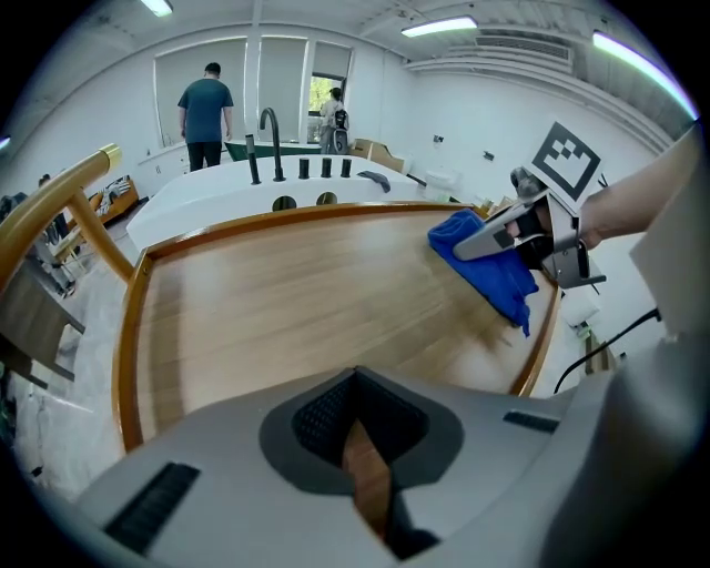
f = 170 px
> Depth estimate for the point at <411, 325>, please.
14.1 centimetres, roughly.
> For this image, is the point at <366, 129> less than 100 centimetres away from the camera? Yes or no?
no
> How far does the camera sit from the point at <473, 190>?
It's about 240.7 centimetres away.
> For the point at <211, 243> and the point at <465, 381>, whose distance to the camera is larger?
The point at <211, 243> sits farther back.
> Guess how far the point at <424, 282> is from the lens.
Its depth is about 17.6 centimetres.
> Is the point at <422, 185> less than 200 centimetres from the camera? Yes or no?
no
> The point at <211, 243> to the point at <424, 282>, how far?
Around 24.6 centimetres.
